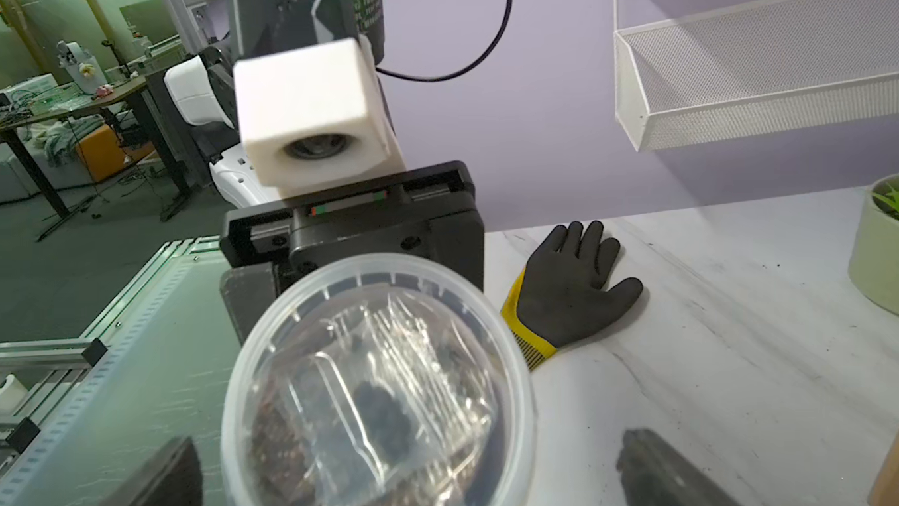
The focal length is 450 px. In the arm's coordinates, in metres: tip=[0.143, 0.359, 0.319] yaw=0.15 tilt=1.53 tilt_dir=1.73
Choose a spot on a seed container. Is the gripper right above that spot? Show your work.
Seed container: at (377, 434)
Spot straight below the gripper: (409, 457)
Error right in the picture ≈ -0.006 m
Error up in the picture ≈ 0.003 m
Picture right, in the arm's axes = (cos(yaw), sin(yaw)) = (cos(0.15), sin(0.15)) = (0.989, 0.149)
Picture up, in the arm's axes = (-sin(yaw), cos(yaw)) = (-0.149, 0.989)
Move = error right · picture right + error up · picture up = -0.006 · (0.989, 0.149) + 0.003 · (-0.149, 0.989) = (-0.006, 0.002) m
New position = tip + move = (0.143, 0.359) + (-0.006, 0.002) = (0.137, 0.361) m
Length of the move = √((-0.006)² + 0.002²) = 0.006 m
Lined up (within 0.02 m)? 0.006 < 0.02, so yes
